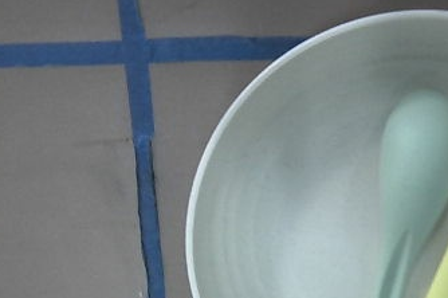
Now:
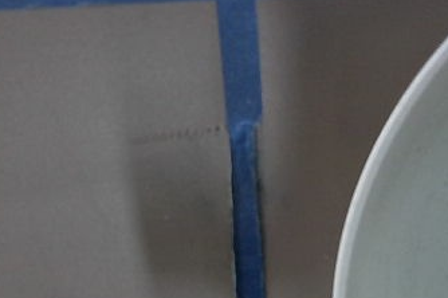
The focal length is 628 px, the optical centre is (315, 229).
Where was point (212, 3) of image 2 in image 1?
[122, 66]
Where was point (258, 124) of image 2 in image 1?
[151, 137]
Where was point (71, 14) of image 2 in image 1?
[40, 71]
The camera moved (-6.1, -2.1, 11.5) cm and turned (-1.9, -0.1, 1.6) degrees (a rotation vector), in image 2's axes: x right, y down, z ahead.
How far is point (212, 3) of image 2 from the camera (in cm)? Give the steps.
Same point in image 1: (122, 66)
Lens distortion: small
With the camera's turn undone = (122, 66) rotated by (1.9, 0.1, -1.6) degrees = (117, 49)
Shift in x = 117 - 212 = -95 px
Pixels from centre = 117 - 315 = -198 px
Depth = (focal length * move right - pixels from centre * move ahead) / shift = (628 * (-6.1) - (-198) * 11.5) / (-95) = (-3830.8 - (-2277)) / (-95) = -1553.8 / (-95) = 16.4 cm
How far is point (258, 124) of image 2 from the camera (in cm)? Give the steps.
Same point in image 1: (151, 137)
Lens distortion: small
With the camera's turn undone = (151, 137) rotated by (1.9, 0.1, -1.6) degrees = (148, 120)
Shift in x = 148 - 258 = -110 px
Pixels from centre = 148 - 315 = -167 px
Depth = (focal length * move right - pixels from centre * move ahead) / shift = (628 * (-6.1) - (-167) * 11.5) / (-110) = (-3830.8 - (-1920.5)) / (-110) = -1910.3 / (-110) = 17.4 cm
